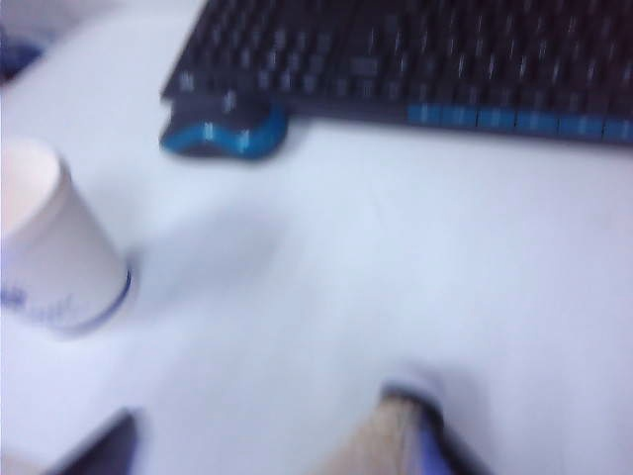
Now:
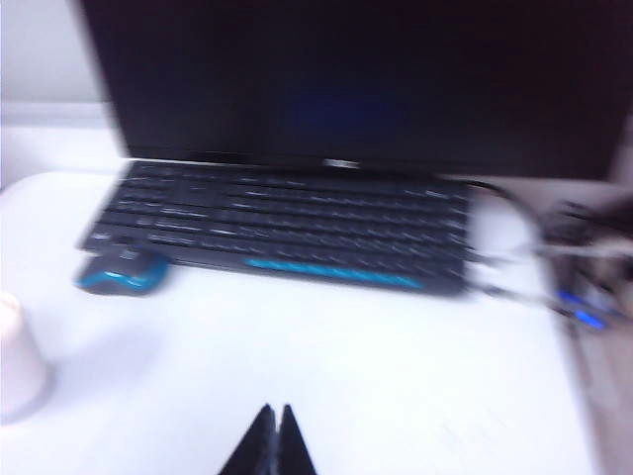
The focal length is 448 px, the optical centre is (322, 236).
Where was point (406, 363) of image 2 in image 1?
out of view
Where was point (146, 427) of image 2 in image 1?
[275, 362]
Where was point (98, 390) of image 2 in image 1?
[200, 296]
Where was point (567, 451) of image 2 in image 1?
out of view
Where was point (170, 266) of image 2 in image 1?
[292, 121]
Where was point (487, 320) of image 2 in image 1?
out of view
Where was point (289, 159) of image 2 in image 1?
out of view
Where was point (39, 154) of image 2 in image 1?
out of view
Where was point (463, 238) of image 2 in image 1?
out of view
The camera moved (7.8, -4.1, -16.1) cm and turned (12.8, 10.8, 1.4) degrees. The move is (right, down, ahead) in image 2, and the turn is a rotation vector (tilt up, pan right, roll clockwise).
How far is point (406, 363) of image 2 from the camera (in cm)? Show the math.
In image 1: out of view, so can't triangulate
Estimated depth: about 38.8 cm
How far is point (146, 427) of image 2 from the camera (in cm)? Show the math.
In image 1: (275, 362)
Lens distortion: small
With the camera's turn undone = (275, 362) rotated by (-12.8, -10.8, -1.4) degrees = (182, 490)
Shift in y = 490 - 427 = 63 px
Pixels from centre = 490 - 236 = 254 px
Depth = (focal length * move down - pixels from centre * move ahead) / shift = (448 * (-4.1) - 254 * (-16.1)) / 63 = (-1836.8 - (-4089.4)) / 63 = 2252.6 / 63 = 35.8 cm
